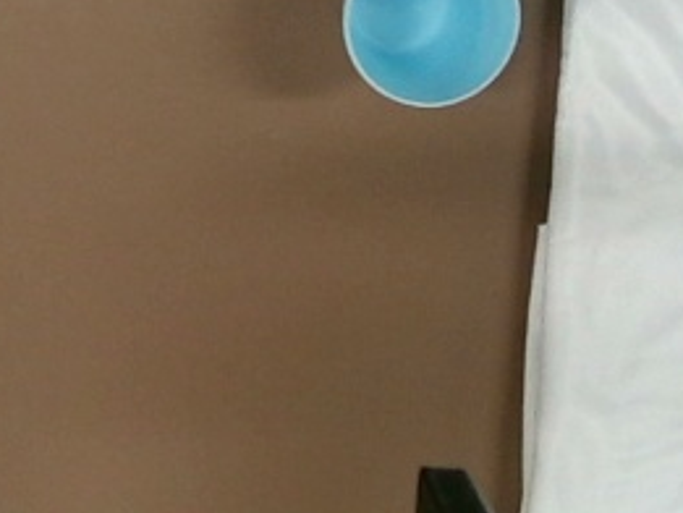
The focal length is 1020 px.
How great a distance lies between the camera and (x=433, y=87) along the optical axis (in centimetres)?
48.3

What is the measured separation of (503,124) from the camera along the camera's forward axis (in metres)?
0.552

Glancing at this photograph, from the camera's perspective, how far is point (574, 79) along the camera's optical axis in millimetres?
537

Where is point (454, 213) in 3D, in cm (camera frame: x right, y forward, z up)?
(5.9, 56.5, 2.5)

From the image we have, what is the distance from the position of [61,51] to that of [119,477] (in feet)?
0.822

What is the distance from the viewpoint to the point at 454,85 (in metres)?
0.477

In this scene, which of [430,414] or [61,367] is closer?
[61,367]

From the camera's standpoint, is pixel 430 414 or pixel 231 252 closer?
pixel 231 252

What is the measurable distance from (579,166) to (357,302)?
0.454 feet

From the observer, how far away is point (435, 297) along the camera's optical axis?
580mm

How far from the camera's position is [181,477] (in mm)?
598

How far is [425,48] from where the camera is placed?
1.724 feet

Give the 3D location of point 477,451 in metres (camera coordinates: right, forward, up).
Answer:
(0.075, 0.615, -0.110)

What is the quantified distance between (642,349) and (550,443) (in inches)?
2.87

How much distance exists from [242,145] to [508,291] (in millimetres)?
170

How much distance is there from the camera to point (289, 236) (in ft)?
1.829

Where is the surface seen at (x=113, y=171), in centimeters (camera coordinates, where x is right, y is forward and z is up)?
(-12.2, 53.2, 4.5)

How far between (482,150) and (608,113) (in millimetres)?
66

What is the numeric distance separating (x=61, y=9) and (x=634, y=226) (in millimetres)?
324

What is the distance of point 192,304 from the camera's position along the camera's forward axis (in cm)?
56.3
